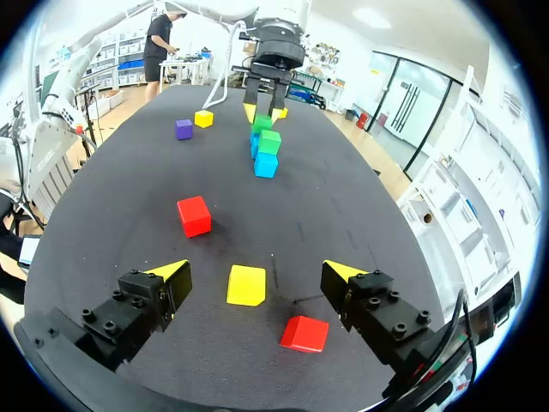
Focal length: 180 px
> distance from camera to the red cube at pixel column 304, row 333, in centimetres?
11.7 cm.
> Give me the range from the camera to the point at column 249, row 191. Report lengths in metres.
0.261 m.
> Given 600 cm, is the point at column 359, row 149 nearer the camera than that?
Yes.
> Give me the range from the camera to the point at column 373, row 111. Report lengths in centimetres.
343.7 cm.
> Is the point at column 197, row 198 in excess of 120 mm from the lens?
Yes.
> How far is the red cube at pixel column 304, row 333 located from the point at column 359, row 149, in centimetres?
318.5 cm.
